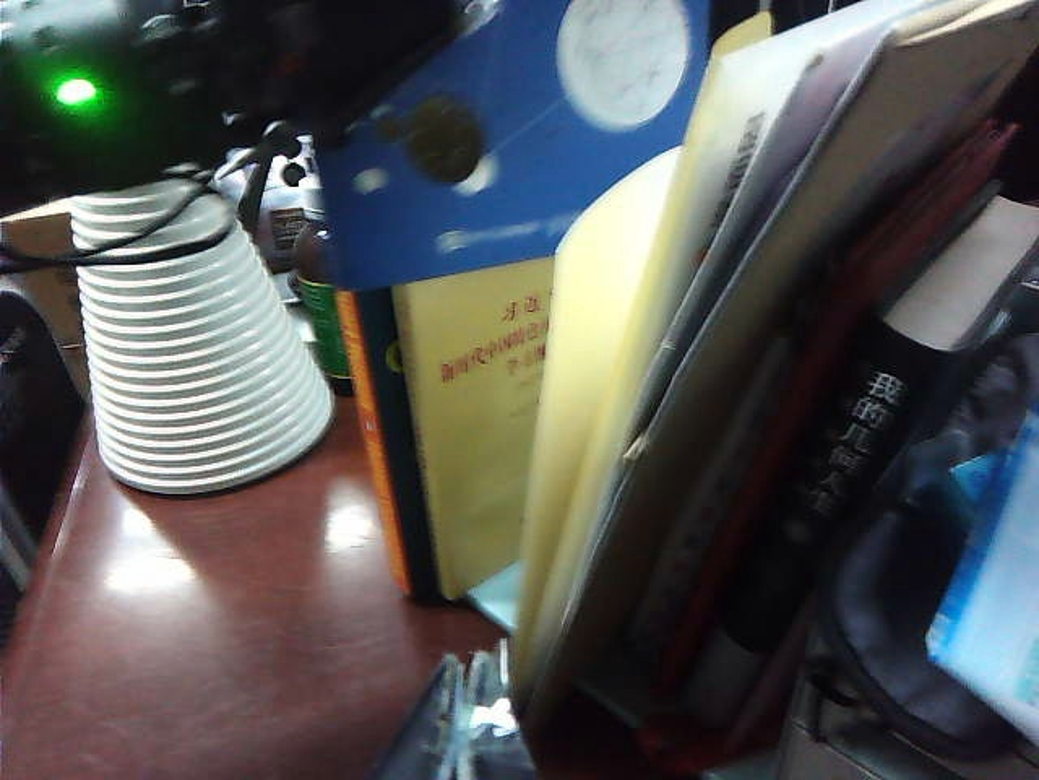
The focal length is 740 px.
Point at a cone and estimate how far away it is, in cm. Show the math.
Position in the image: (195, 350)
Edge pixels: (95, 411), (287, 308)
Apparent size = sqrt((287 - 95)^2 + (411 - 308)^2) = 218 px
Real size: about 15.0 cm
Depth = focal length * real size / apparent size = 740 * 15.0 / 218 = 50.9 cm
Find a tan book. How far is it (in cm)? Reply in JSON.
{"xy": [479, 423], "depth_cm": 38.6}
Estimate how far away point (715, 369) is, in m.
0.22
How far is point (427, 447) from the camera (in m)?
0.37
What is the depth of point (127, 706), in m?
0.39
